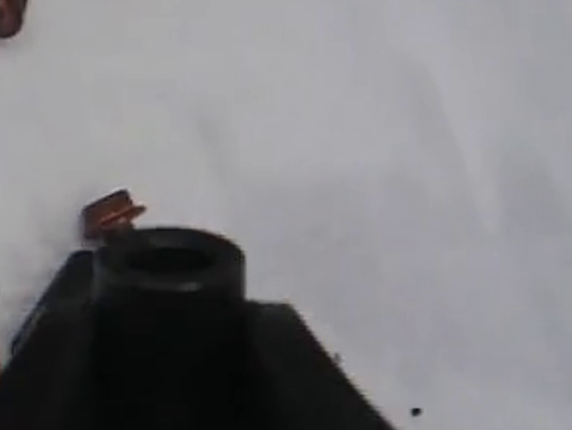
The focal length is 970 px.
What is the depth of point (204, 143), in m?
0.329
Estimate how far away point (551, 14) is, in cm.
56.3
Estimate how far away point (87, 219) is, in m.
0.279
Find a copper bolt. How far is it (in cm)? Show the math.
Position in the image: (109, 215)
Edge pixels: (81, 226), (136, 205)
Span in the image = sqrt((136 - 81)**2 + (226 - 205)**2) = 59 px
Physical span ~ 1.7 cm
Depth = focal length * physical span / span in the image = 970 * 1.7 / 59 = 27.9 cm
